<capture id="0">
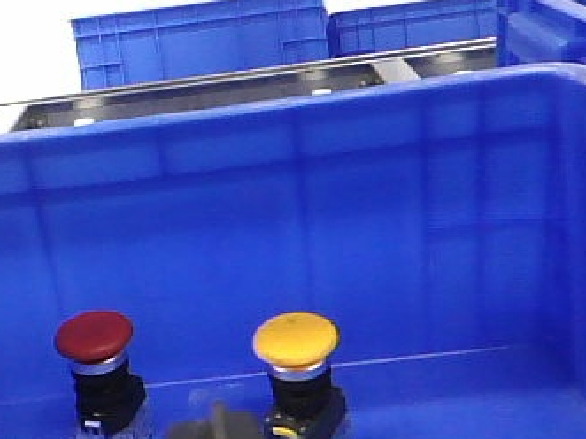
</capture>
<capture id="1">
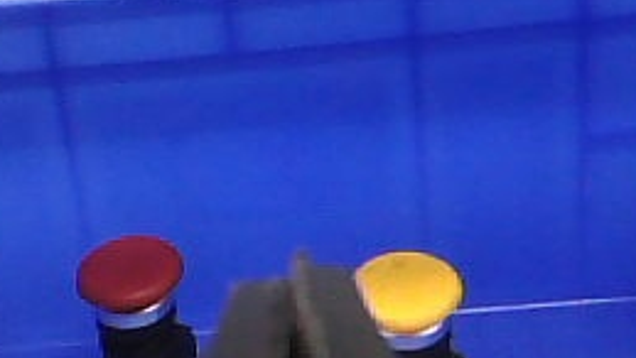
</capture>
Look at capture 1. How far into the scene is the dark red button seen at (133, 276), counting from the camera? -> 43.4 cm
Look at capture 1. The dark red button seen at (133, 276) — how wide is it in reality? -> 3.8 cm
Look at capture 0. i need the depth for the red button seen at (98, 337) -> 42.5 cm
